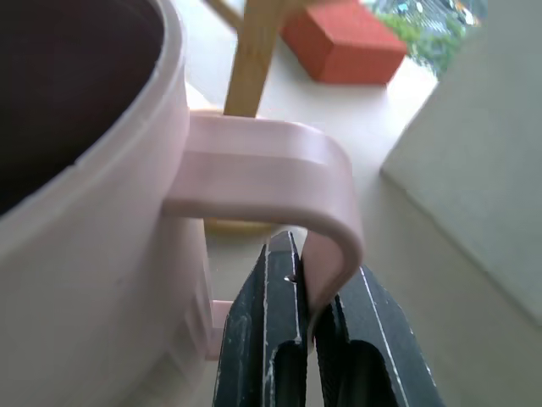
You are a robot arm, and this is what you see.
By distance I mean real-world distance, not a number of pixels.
[request] How far would I have to move to get from the point at (333,273) to the point at (284,138) in a straight line?
[reply] around 2.7 centimeters
[request] Range to the point at (333,273)?
[reply] around 6.1 centimeters
[request] Give the depth of the point at (284,138) relative to the camera.
[reply] around 6.3 centimeters
